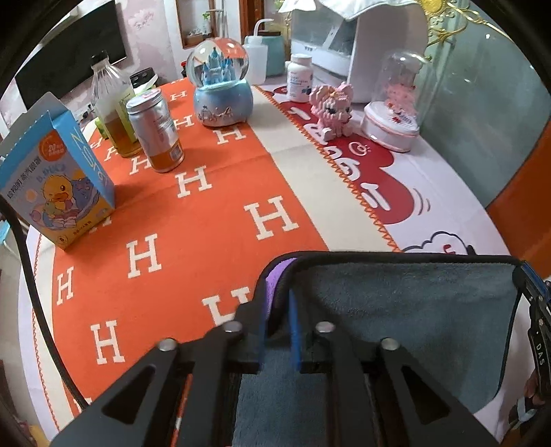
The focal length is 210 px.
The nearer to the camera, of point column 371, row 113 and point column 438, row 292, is point column 438, row 292.
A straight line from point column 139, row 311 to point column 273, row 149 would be ten inches long.
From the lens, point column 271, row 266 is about seven inches away.
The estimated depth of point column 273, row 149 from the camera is eleven inches.
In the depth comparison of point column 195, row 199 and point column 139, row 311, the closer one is point column 139, row 311.
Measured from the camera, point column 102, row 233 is eight inches away.
